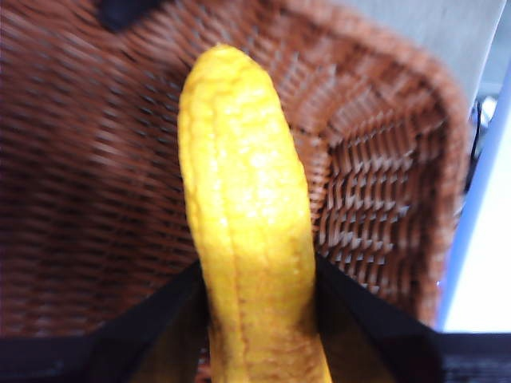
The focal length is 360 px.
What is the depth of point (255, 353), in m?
0.10
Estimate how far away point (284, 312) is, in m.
0.11
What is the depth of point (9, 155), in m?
0.17
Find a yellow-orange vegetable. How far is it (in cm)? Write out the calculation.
Location: (239, 199)
Opposite edges: (189, 225), (309, 209)
Apparent size = √((309 − 189)² + (225 − 209)²) = 121 px
Actual size ≈ 3.5 cm
Distance from the camera = focal length × actual size ÷ apparent size = 360 × 3.5 ÷ 121 = 10.4 cm
